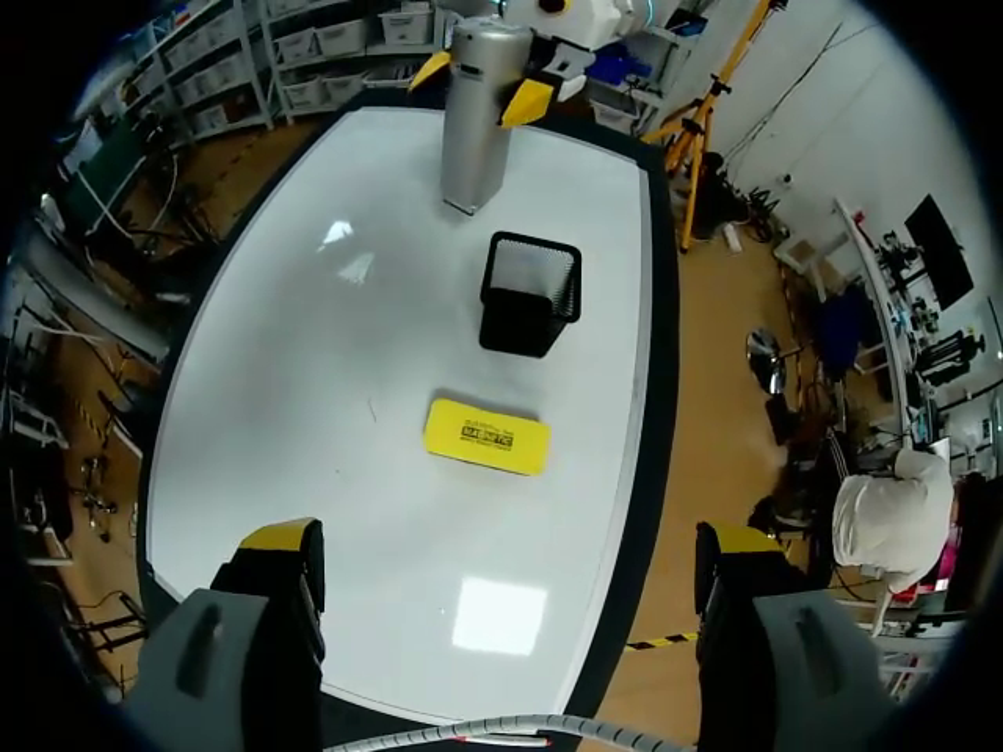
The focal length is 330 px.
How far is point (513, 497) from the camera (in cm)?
30.2
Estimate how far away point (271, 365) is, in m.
0.298
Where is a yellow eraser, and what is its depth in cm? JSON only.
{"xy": [461, 431], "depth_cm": 28.5}
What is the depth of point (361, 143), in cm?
40.4
